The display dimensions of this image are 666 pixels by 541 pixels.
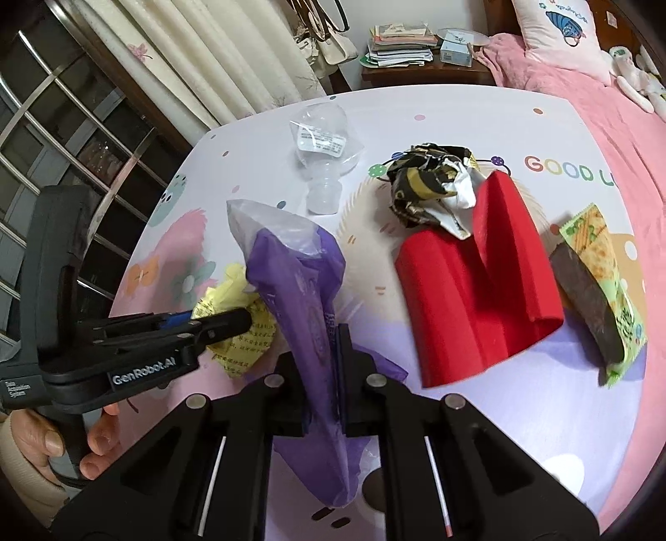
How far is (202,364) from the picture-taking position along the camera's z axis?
0.208m

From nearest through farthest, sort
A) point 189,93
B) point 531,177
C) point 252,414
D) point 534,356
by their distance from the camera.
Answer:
point 252,414
point 534,356
point 531,177
point 189,93

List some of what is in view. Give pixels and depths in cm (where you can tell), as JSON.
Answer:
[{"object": "green snack packet", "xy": [600, 266]}, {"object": "thin purple plastic tissue wrapper", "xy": [300, 283]}, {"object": "clear plastic bottle", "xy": [323, 146]}, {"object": "cartoon-printed bed sheet", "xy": [458, 121], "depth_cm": 22.5}]

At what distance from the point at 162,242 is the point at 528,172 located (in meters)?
0.474

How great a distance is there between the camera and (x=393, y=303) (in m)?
0.172

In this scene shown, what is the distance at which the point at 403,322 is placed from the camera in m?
0.163

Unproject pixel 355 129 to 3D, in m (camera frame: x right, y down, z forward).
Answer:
(0.034, -0.158, 0.276)

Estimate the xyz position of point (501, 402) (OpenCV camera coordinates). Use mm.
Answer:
(108, 87, 113)

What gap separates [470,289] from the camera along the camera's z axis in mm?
137

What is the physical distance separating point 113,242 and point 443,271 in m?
0.769

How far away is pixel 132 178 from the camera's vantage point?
0.549m

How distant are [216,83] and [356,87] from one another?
2.693ft

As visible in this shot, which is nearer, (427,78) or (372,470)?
(372,470)

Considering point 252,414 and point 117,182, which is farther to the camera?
point 117,182

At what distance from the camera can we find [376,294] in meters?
0.180

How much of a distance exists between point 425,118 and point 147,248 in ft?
1.494

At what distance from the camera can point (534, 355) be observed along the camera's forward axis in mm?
116

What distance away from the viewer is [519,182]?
169mm
